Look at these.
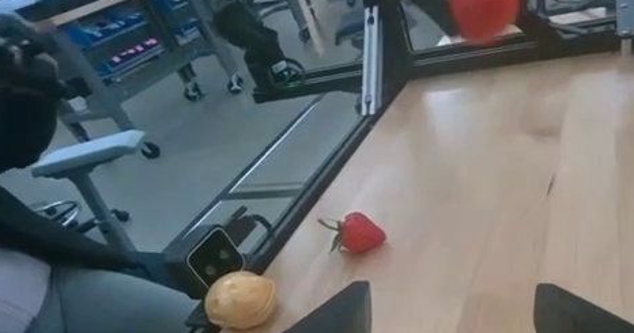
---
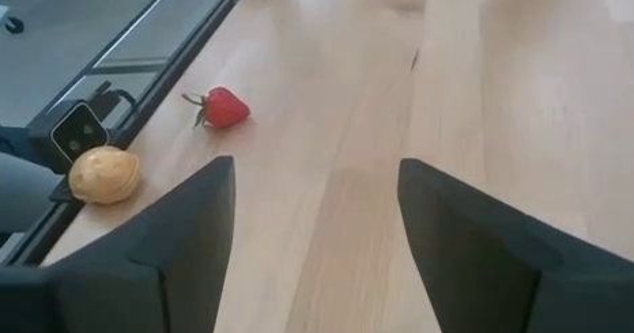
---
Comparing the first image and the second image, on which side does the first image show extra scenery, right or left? left
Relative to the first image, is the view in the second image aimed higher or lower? lower
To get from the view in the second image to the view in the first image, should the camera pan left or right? left
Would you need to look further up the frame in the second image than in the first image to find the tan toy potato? yes
